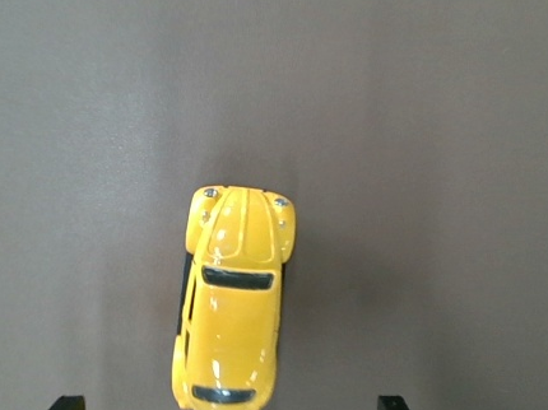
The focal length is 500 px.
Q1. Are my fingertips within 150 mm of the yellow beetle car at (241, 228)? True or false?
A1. True

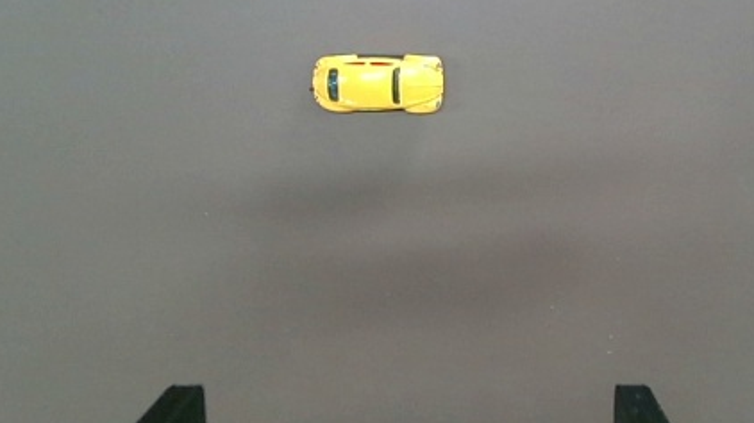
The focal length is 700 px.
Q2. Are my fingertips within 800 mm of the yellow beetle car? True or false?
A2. True

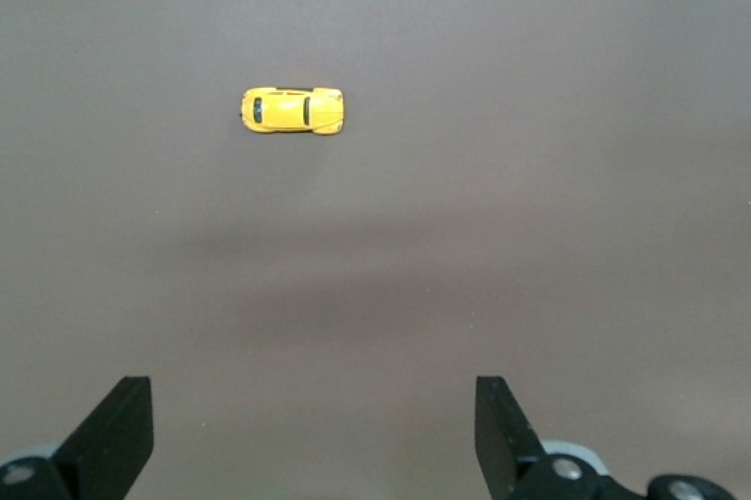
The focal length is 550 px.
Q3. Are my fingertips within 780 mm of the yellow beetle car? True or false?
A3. True

